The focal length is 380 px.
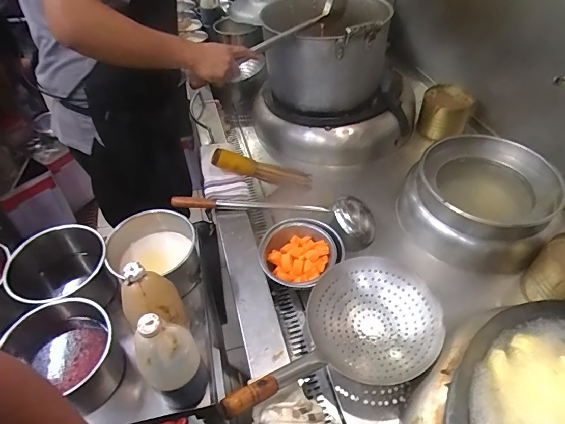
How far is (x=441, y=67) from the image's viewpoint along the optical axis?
146.5 centimetres

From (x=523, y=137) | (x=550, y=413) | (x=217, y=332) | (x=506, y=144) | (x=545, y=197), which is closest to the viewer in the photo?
(x=550, y=413)

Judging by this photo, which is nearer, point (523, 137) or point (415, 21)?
point (523, 137)

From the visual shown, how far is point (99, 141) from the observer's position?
3.260 feet

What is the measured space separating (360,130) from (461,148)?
285mm

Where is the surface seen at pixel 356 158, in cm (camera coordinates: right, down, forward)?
(22.9, -16.6, 118.5)

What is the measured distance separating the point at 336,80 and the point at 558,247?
0.679 metres

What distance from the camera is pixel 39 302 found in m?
0.652

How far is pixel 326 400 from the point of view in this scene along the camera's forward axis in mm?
710

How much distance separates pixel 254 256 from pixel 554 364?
1.835 ft

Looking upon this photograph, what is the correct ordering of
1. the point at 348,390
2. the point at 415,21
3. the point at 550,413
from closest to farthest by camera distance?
the point at 550,413 → the point at 348,390 → the point at 415,21

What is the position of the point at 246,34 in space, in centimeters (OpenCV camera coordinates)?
(-14.2, -69.0, 148.1)

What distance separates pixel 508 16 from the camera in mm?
1093

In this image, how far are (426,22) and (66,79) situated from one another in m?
1.284

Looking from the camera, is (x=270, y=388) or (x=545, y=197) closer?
(x=270, y=388)

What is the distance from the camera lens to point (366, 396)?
709 mm

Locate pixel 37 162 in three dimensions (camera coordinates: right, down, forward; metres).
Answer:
(-1.086, -0.218, 1.688)

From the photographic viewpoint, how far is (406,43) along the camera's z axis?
1662mm

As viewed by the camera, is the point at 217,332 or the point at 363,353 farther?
the point at 217,332

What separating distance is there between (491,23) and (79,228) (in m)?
1.278

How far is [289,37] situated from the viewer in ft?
3.353

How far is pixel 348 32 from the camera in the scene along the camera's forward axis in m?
0.917

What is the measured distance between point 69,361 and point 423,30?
1.576m
